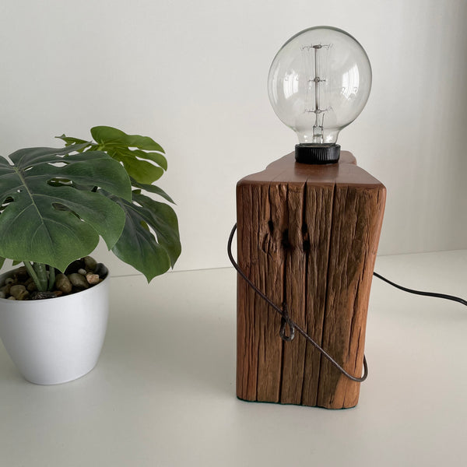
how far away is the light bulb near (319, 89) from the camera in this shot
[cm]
66.6
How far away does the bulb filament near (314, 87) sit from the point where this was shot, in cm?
66.7
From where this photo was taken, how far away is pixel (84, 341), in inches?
26.2
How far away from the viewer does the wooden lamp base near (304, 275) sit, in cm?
59.9
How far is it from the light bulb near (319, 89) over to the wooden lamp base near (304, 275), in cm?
17.9
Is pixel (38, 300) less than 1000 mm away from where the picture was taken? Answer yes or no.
Yes
